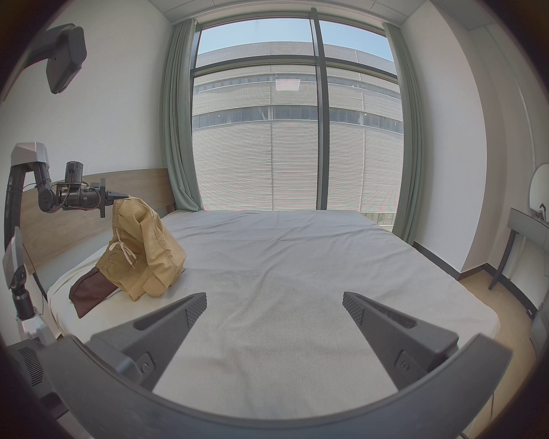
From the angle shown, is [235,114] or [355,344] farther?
[235,114]

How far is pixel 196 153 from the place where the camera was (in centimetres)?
140.6

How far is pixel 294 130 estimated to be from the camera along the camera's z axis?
53.61 inches

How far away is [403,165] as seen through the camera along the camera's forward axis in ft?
3.865

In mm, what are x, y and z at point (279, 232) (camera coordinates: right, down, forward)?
(34, 77, 919)

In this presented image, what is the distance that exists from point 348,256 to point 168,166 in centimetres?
168.3

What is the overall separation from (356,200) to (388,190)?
411 mm

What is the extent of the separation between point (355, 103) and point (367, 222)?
4.011ft

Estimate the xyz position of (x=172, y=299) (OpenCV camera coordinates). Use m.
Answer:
(-0.332, 0.260, 0.391)

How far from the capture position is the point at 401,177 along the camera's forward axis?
4.081 feet

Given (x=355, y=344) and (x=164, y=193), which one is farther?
(x=164, y=193)

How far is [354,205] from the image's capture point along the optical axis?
1.448m

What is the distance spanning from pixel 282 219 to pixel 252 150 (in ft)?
2.664

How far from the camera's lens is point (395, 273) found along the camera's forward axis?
1.540 feet

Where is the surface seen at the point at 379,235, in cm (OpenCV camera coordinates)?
(68.1, 10.0, 82.9)

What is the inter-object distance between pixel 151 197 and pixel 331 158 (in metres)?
1.754

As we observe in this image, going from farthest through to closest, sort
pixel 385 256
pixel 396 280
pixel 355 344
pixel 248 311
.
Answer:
1. pixel 385 256
2. pixel 396 280
3. pixel 248 311
4. pixel 355 344

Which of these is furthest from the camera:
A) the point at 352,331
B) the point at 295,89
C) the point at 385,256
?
the point at 295,89

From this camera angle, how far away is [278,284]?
0.479 meters

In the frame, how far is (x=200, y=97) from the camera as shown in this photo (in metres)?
1.235

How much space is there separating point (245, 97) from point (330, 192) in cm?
133.8

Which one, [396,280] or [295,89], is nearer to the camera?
[396,280]

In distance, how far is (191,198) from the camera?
142.3cm
